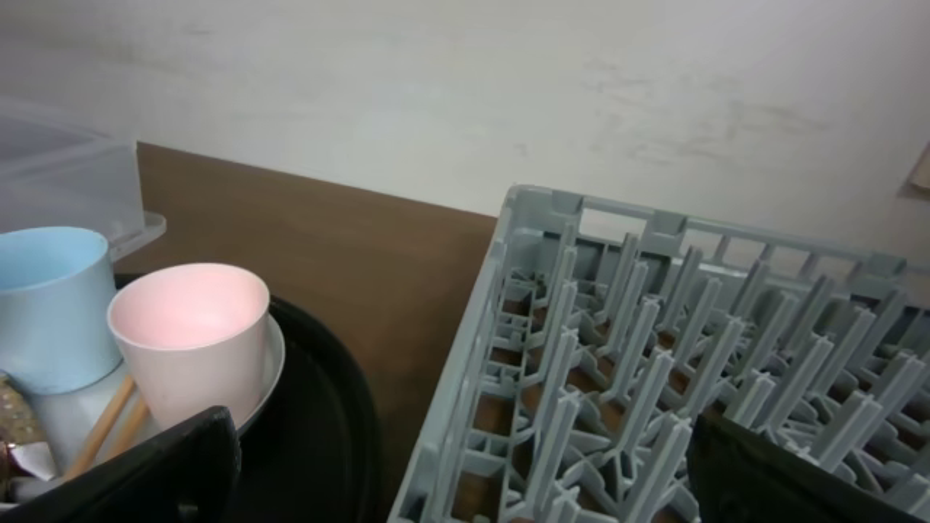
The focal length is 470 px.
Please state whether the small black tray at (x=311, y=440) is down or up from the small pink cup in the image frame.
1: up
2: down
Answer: 2
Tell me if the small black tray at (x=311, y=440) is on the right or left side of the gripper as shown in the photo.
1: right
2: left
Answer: 2
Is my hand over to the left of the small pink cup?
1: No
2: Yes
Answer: 1
